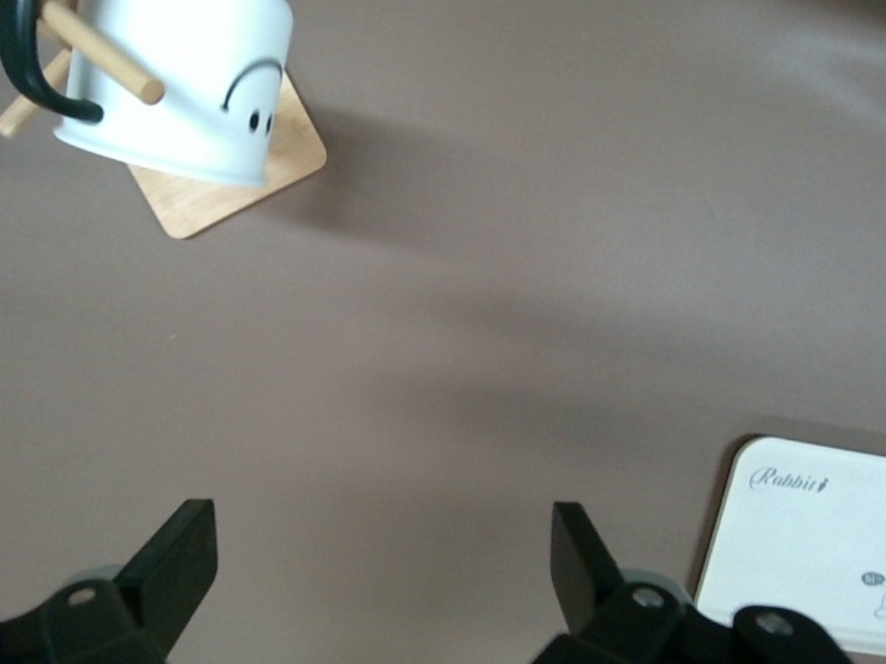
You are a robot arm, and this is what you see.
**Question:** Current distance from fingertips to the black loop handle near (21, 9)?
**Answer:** From the fingertips, the distance to the black loop handle near (21, 9) comes to 0.216 m.

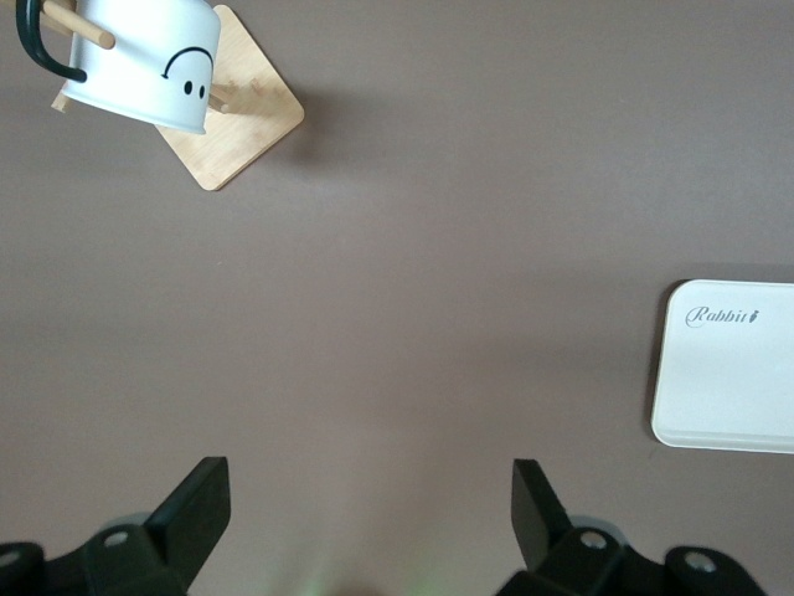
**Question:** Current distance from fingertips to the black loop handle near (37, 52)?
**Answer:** From the fingertips, the distance to the black loop handle near (37, 52) comes to 0.330 m.

